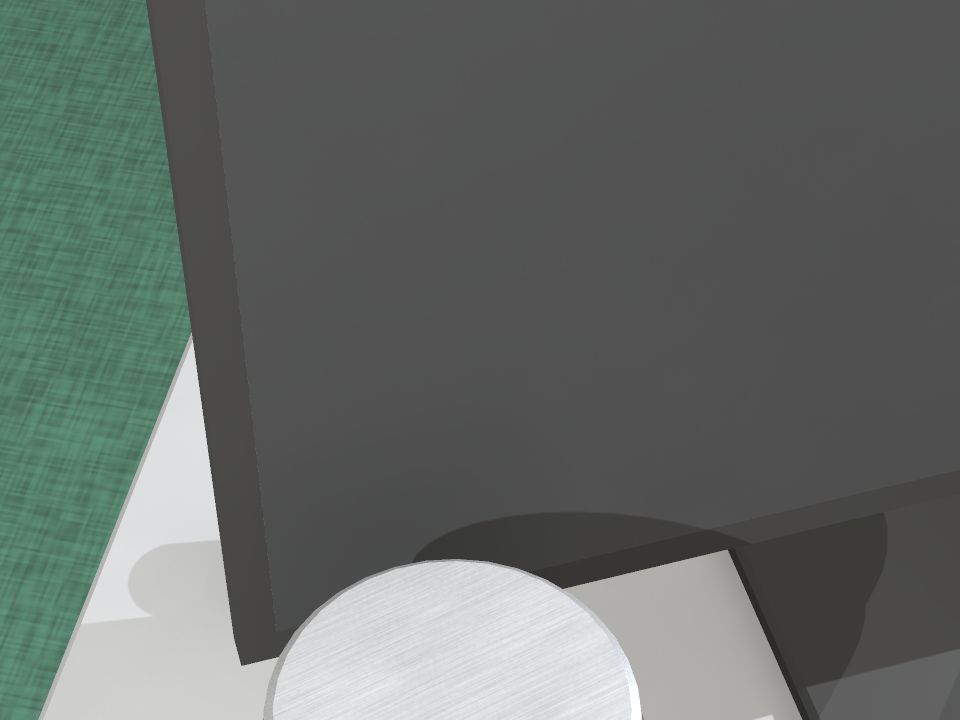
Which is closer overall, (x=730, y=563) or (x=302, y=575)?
(x=302, y=575)

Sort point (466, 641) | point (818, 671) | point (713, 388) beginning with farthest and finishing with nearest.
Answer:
1. point (818, 671)
2. point (713, 388)
3. point (466, 641)

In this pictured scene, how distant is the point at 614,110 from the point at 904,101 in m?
0.06

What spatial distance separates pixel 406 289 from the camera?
477 mm

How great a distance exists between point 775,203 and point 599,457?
3.11 inches

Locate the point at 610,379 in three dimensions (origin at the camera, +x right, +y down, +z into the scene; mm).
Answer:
(28, 4, 517)

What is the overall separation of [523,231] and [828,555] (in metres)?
0.23

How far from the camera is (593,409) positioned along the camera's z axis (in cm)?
52.3

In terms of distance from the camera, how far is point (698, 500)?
0.56 m

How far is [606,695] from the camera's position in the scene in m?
0.47

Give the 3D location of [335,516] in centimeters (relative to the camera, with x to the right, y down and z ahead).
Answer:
(-3.1, 3.4, 52.5)

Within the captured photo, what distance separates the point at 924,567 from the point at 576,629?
0.21 meters

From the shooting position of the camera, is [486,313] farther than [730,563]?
No

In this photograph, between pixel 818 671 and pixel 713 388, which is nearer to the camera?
pixel 713 388

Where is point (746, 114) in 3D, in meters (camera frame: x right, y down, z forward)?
(0.052, -0.048, 0.467)

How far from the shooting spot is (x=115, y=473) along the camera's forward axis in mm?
1894

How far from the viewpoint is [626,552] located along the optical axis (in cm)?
56.9

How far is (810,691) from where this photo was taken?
2.105ft

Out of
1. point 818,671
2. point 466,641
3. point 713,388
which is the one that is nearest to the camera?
point 466,641

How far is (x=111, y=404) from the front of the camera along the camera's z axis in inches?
76.36

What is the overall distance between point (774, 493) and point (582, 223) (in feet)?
0.39

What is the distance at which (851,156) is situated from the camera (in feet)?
1.59

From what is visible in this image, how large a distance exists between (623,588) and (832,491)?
0.380ft
